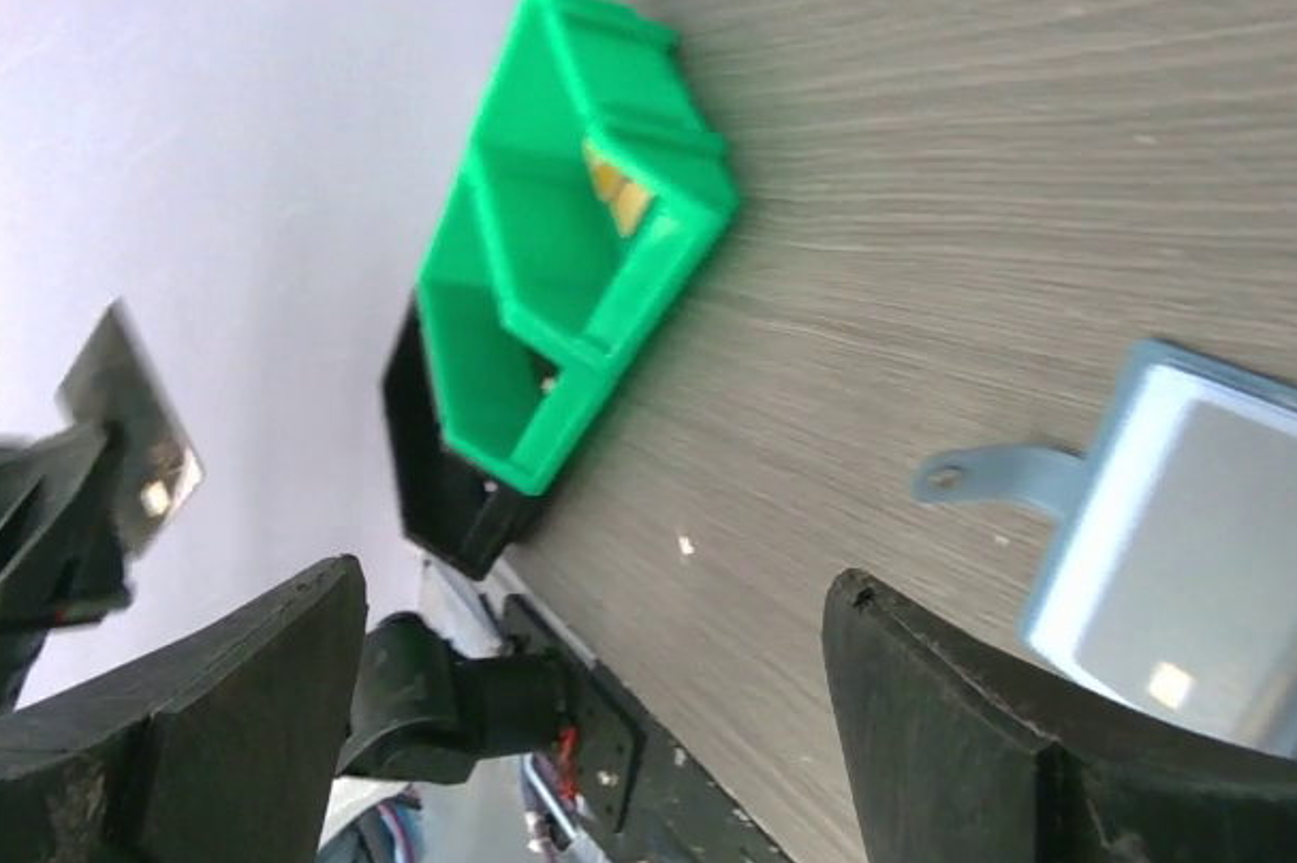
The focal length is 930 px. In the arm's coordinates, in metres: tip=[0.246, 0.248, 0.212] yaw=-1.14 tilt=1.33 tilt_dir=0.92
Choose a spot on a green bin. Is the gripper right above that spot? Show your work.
Green bin: at (590, 206)
Spot straight below the gripper: (1233, 589)
Offset right in the picture ~ -0.331 m
Offset up in the picture ~ 0.235 m
Picture right, in the arm's axes = (cos(yaw), sin(yaw)) = (cos(-1.14), sin(-1.14)) = (0.418, -0.909)
Picture up, in the arm's axes = (-sin(yaw), cos(yaw)) = (0.909, 0.418)
Move = offset right * picture right + offset up * picture up = -0.331 * (0.418, -0.909) + 0.235 * (0.909, 0.418) = (0.075, 0.399) m
Target = tip + move = (0.246, 0.248) + (0.075, 0.399) = (0.321, 0.647) m
Distance to move = sqrt(0.075**2 + 0.399**2) = 0.406 m
Lined up (within 0.02 m)? 0.406 >= 0.02, so no
